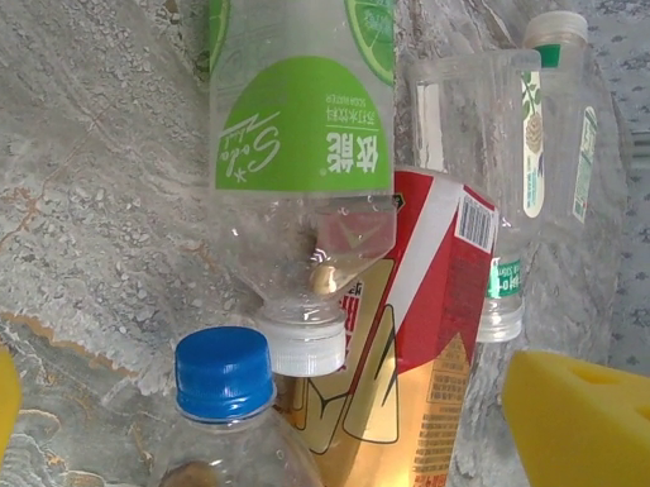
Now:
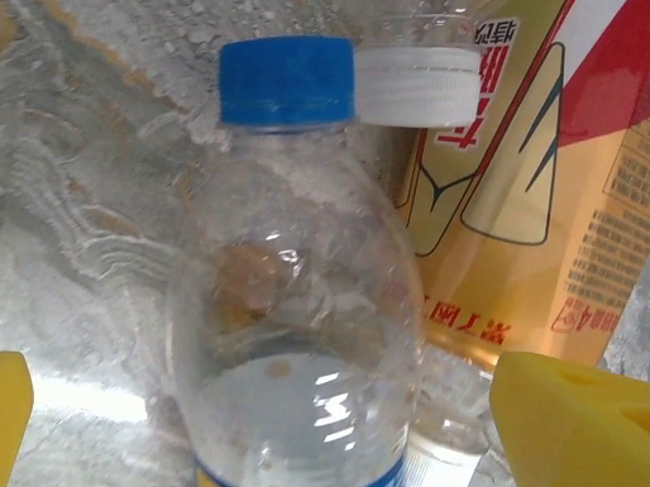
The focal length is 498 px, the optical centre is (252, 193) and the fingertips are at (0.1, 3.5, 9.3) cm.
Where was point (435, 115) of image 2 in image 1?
[319, 369]
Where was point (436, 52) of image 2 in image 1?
[315, 328]
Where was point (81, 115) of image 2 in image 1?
[57, 402]
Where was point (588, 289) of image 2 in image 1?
[427, 465]
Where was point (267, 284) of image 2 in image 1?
out of view
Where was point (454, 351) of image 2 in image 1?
out of view
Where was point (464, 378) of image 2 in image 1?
out of view
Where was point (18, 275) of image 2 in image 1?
out of view
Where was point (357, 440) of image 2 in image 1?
out of view
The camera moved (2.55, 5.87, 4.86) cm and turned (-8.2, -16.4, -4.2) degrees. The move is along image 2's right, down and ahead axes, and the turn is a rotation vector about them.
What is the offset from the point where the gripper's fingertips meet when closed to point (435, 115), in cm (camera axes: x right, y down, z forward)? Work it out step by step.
In image 1: (319, 369)
Lens distortion: small
Corrected for the turn = (319, 369) rotated by (8.2, 16.4, 4.2) degrees = (457, 312)
Shift in y = 312 − 115 = 197 px
Pixels from centre = 312 − 193 = 119 px
Depth = (focal length × move down − pixels from centre × move ahead) ÷ shift = (498 × 5.87 − 119 × 4.86) ÷ 197 = (2923.26 − 578.34) ÷ 197 = 2344.92 ÷ 197 = 11.9 cm
Right of the camera = (x − centre x) × depth ÷ focal length = (435 − 252) × 11.9 ÷ 498 = 4.4 cm
Down from the camera = (y − centre y) × depth ÷ focal length = (115 − 193) × 11.9 ÷ 498 = -1.9 cm
From the fingertips = (right, down, depth) − fingertips = (4.4, -1.9, 11.9) − (0.1, 3.5, 9.3) = (4.3, -5.4, 2.6) cm
If I closed now, would that point be between the fingertips? no
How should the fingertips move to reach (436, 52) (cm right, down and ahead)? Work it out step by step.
In image 1: (315, 328)
Lens distortion: small
Corrected for the turn = (315, 328) rotated by (8.2, 16.4, 4.2) degrees = (457, 271)
Shift in y = 271 − 52 = 219 px
Pixels from centre = 271 − 193 = 78 px
Depth = (focal length × move down − pixels from centre × move ahead) ÷ shift = (498 × 5.87 − 78 × 4.86) ÷ 219 = (2923.26 − 379.08) ÷ 219 = 2544.18 ÷ 219 = 11.6 cm
Right of the camera = (x − centre x) × depth ÷ focal length = (436 − 252) × 11.6 ÷ 498 = 4.3 cm
Down from the camera = (y − centre y) × depth ÷ focal length = (52 − 193) × 11.6 ÷ 498 = -3.3 cm
From the fingertips = (right, down, depth) − fingertips = (4.3, -3.3, 11.6) − (0.1, 3.5, 9.3) = (4.2, -6.8, 2.3) cm
If I closed now, would that point be between the fingertips? no
